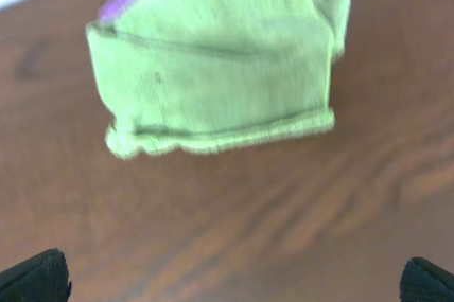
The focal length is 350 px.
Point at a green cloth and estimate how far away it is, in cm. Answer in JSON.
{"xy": [215, 55], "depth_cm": 25.6}
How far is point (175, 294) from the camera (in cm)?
27.7
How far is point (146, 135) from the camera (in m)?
0.265
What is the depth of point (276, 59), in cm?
26.5
